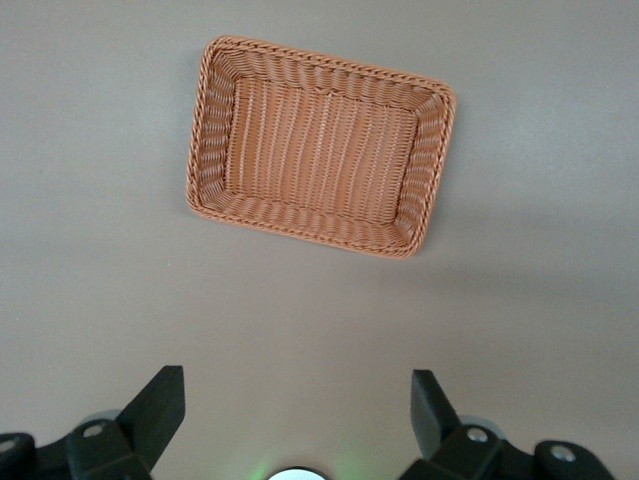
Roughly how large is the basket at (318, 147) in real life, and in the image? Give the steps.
Physical size ≈ 34.5 cm
Edges: (194, 120), (440, 174)
Size in pixels = √((440 − 194)² + (174 − 120)²) = 252 px
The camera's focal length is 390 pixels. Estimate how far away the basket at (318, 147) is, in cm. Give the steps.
Depth = focal length × physical size / size in pixels = 390 × 34.5 / 252 = 53.4 cm
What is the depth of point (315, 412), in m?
0.687
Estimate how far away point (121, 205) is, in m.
0.620
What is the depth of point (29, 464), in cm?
9.7
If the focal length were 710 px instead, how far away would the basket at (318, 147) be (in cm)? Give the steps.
Depth = focal length × physical size / size in pixels = 710 × 34.5 / 252 = 97.2 cm
